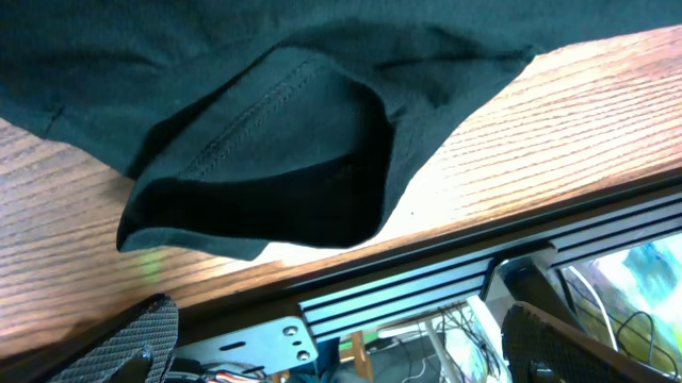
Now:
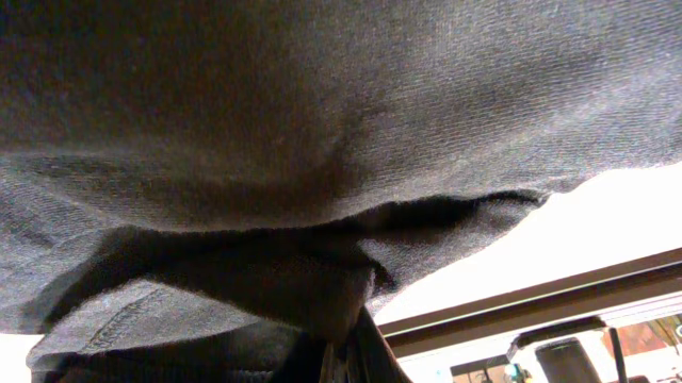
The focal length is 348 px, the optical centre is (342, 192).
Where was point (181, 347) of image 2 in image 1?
[247, 197]
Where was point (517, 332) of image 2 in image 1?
[493, 252]
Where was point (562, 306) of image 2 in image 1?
[525, 230]
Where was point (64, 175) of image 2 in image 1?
out of view
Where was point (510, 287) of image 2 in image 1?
[487, 212]
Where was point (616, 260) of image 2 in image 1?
[559, 191]
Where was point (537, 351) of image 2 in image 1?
[505, 277]
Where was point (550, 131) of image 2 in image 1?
out of view
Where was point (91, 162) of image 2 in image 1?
out of view
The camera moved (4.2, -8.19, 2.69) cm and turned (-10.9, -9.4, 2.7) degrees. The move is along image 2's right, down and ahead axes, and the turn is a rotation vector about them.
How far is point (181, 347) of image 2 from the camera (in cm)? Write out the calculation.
In image 1: (247, 197)
Lens distortion: small
Corrected for the turn = (247, 197) rotated by (10.9, 9.4, -2.7) degrees = (304, 134)
Disparity in y = 134 - 347 = -213 px
Pixels from centre = 134 - 192 = -58 px
Depth = (focal length * move down - pixels from centre * move ahead) / disparity = (348 * (-8.19) - (-58) * 2.69) / (-213) = (-2850.12 - (-156.02)) / (-213) = -2694.1 / (-213) = 12.6 cm
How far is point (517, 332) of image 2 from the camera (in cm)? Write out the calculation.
In image 1: (493, 252)
Lens distortion: small
Corrected for the turn = (493, 252) rotated by (10.9, 9.4, -2.7) degrees = (566, 178)
Disparity in y = 178 - 332 = -154 px
Pixels from centre = 178 - 192 = -14 px
Depth = (focal length * move down - pixels from centre * move ahead) / disparity = (348 * (-8.19) - (-14) * 2.69) / (-154) = (-2850.12 - (-37.66)) / (-154) = -2812.46 / (-154) = 18.3 cm
